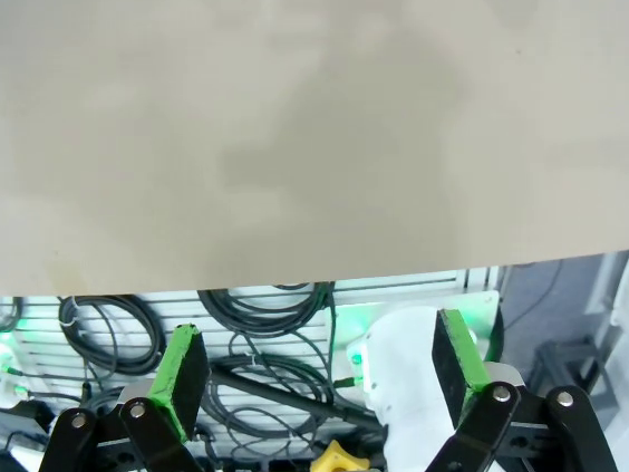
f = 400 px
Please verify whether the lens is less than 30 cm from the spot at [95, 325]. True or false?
False.

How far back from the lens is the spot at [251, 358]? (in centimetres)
About 58 cm.

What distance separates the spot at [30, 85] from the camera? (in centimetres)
Estimated at 25 cm.

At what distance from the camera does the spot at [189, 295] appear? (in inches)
The spot at [189, 295] sits about 21 in away.

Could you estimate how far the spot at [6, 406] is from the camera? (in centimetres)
It's 59 cm away.

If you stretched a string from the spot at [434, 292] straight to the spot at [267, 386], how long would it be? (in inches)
I get 11 in.

